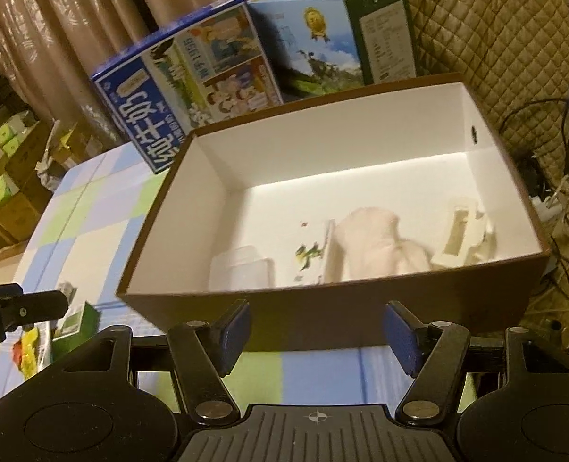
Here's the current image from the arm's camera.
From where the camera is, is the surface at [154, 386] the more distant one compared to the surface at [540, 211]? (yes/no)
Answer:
No.
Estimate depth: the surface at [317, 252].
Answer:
~35.9 centimeters.
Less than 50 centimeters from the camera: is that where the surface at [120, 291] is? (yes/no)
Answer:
Yes.
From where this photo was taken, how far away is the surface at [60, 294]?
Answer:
~20.4 centimeters.
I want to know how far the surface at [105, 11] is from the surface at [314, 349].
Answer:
~165.9 centimeters.
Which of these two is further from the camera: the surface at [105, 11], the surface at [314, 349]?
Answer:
The surface at [105, 11].
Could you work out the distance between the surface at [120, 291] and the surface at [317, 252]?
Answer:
~19.7 centimeters.
